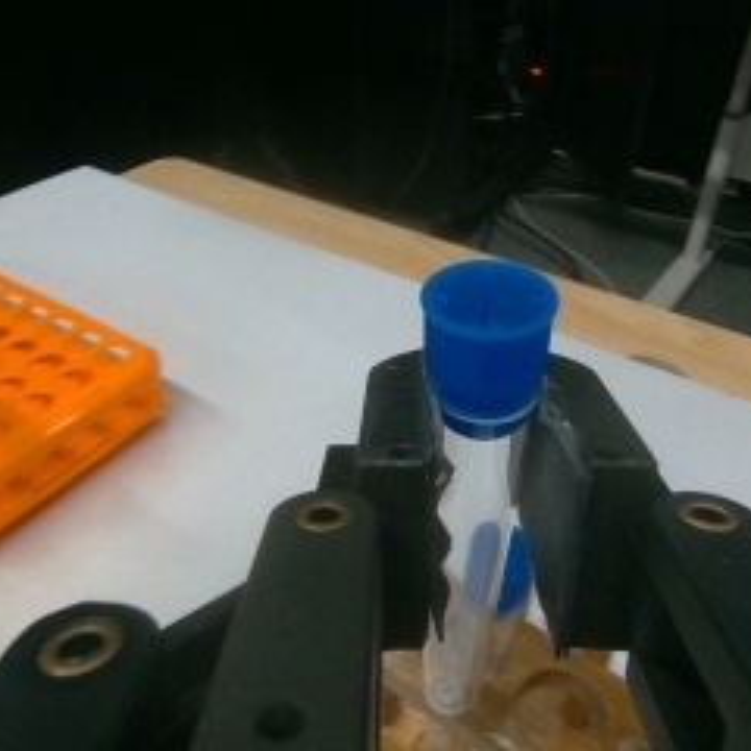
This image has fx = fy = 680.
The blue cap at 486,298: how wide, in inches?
0.5 inches.
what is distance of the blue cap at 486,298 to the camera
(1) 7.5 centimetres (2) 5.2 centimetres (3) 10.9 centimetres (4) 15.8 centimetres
1
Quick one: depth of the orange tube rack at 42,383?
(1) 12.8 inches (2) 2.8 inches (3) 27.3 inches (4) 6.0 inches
1
